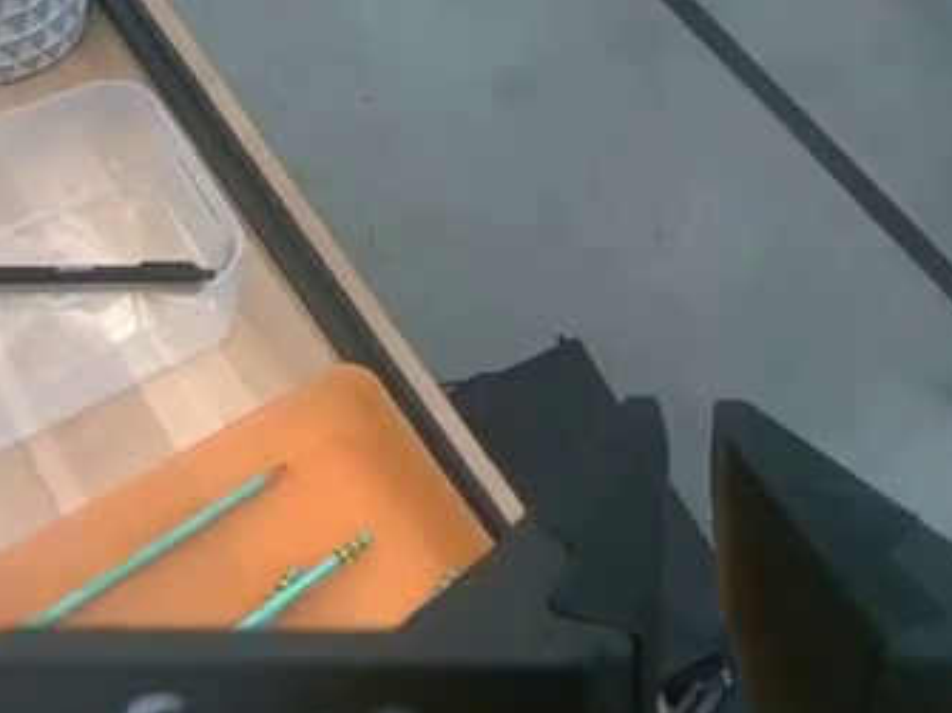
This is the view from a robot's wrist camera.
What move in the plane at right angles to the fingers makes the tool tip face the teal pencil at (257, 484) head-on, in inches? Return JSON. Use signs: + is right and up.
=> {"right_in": -7.0, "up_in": -8.0}
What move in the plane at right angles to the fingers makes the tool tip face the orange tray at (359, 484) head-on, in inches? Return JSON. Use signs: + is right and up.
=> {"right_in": -5.1, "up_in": -8.3}
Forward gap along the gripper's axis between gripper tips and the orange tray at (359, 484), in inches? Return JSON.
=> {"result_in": 12.9}
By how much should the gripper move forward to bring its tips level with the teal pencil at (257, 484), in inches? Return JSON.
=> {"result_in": 12.5}
